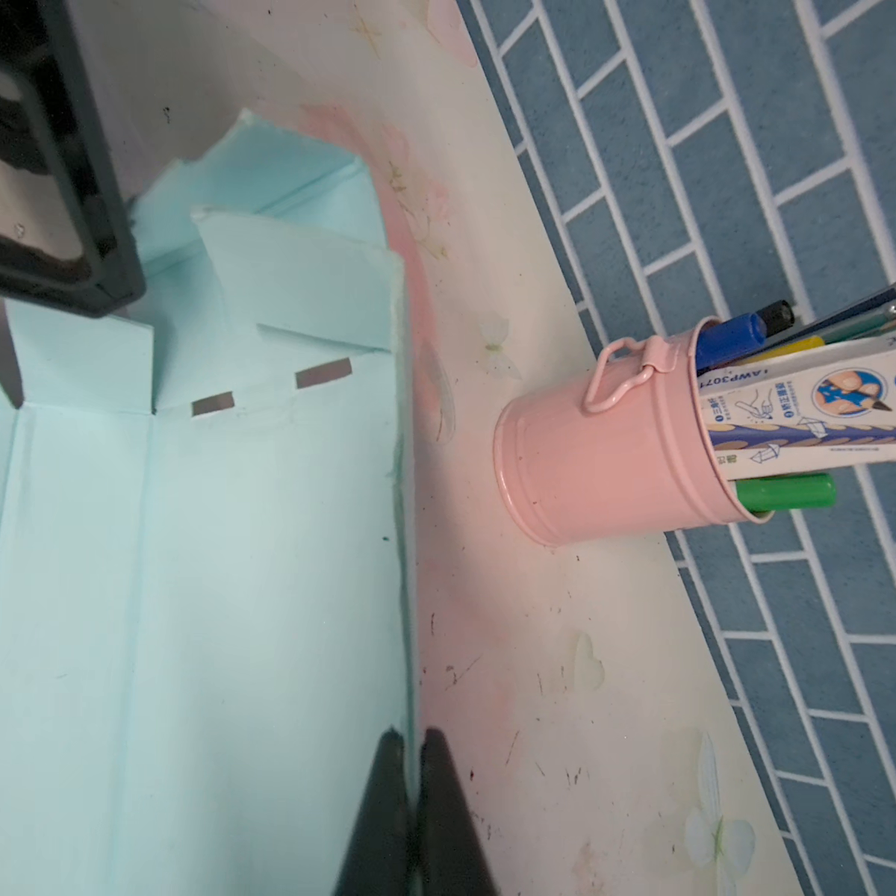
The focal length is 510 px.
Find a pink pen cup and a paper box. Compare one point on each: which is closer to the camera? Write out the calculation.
Pink pen cup: pixel (605, 464), depth: about 25.5 cm
Paper box: pixel (47, 639), depth: about 14.8 cm
Comparison: 14.8 < 25.5
Closer to the camera: paper box
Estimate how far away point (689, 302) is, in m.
0.37
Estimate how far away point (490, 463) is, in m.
0.31
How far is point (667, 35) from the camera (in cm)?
32.5
